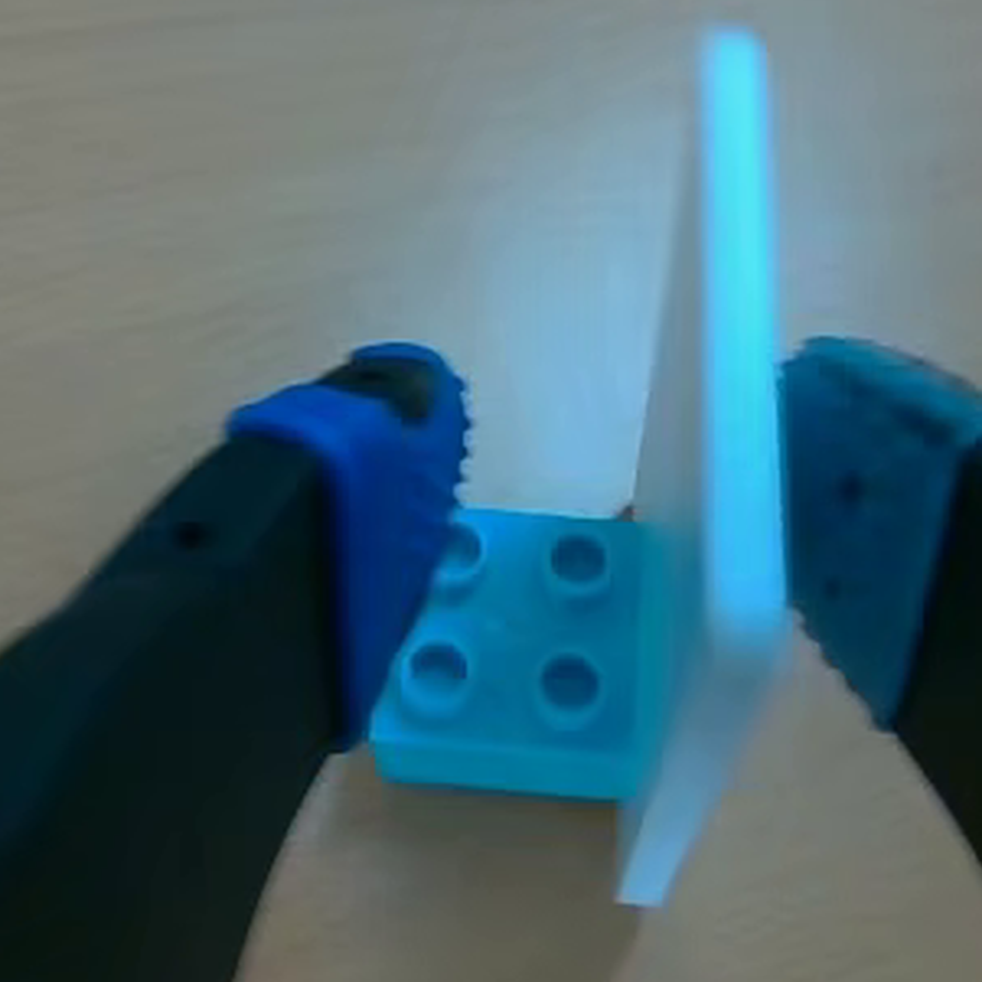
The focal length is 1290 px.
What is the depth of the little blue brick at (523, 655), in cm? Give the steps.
Physical span ≈ 3.8 cm
Endpoints: (509, 794), (538, 512)
Span in pixels = √((538 − 509)² + (794 − 512)²) = 283 px
Depth = focal length × physical span / span in pixels = 1290 × 3.8 / 283 = 17.3 cm
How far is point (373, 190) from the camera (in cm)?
21.1
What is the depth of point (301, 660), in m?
0.11
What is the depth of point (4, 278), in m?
0.19
